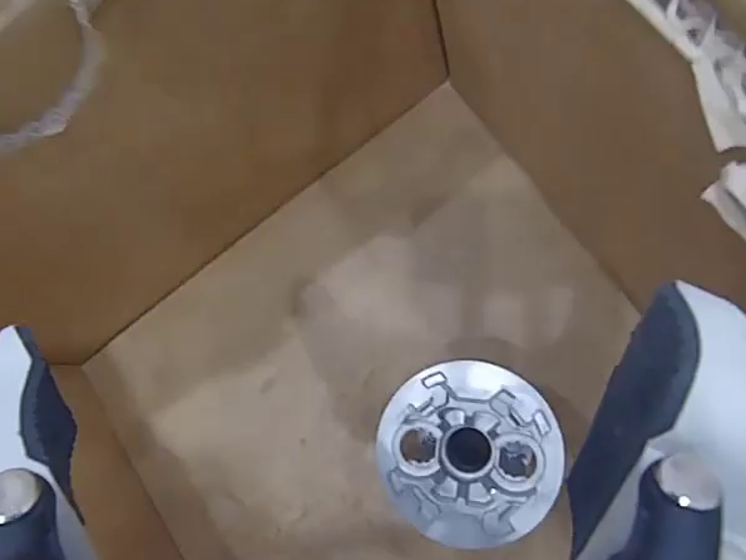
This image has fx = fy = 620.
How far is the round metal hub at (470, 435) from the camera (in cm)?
18.5
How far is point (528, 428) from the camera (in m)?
0.185
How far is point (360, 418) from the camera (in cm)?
25.7
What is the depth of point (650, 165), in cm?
14.1
